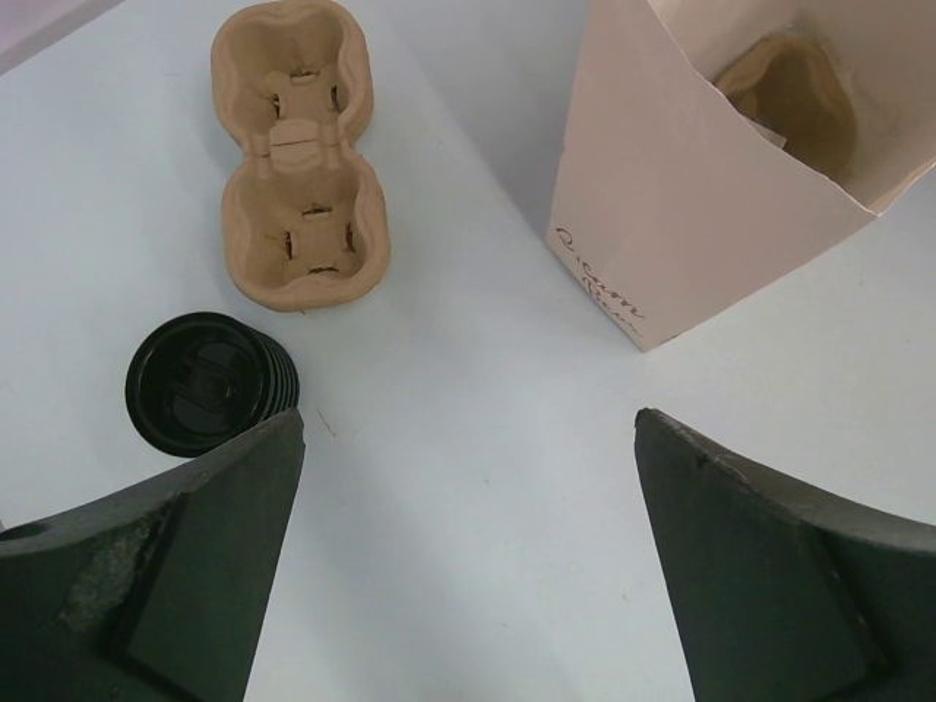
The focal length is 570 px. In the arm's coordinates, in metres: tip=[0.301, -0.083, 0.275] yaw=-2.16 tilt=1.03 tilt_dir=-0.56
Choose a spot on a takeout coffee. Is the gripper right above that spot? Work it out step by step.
Takeout coffee: pixel (211, 382)
Where the gripper would land: (492, 434)
Offset right in the picture: about -0.178 m
Offset up in the picture: about 0.034 m
Picture right, in the arm's axes = (cos(yaw), sin(yaw)) = (cos(-2.16), sin(-2.16)) = (-0.556, -0.831)
Picture up, in the arm's axes = (-sin(yaw), cos(yaw)) = (0.831, -0.556)
Move = offset right * picture right + offset up * picture up = -0.178 * (-0.556, -0.831) + 0.034 * (0.831, -0.556) = (0.127, 0.129) m
New position = tip + move = (0.301, -0.083) + (0.127, 0.129) = (0.428, 0.046) m
Length of the move = sqrt(0.127^2 + 0.129^2) = 0.181 m
Lined up (within 0.02 m)? 0.181 >= 0.02, so no
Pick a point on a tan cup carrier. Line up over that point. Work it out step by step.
Tan cup carrier: pixel (296, 152)
Where the gripper would land: (492, 434)
Offset right in the picture: about -0.125 m
Offset up in the picture: about 0.183 m
Picture right, in the arm's axes = (cos(yaw), sin(yaw)) = (cos(-2.16), sin(-2.16)) = (-0.556, -0.831)
Picture up, in the arm's axes = (-sin(yaw), cos(yaw)) = (0.831, -0.556)
Move = offset right * picture right + offset up * picture up = -0.125 * (-0.556, -0.831) + 0.183 * (0.831, -0.556) = (0.222, 0.002) m
New position = tip + move = (0.301, -0.083) + (0.222, 0.002) = (0.523, -0.081) m
Length of the move = sqrt(0.222^2 + 0.002^2) = 0.222 m
Already lined up (within 0.02 m)? 0.222 >= 0.02, so no
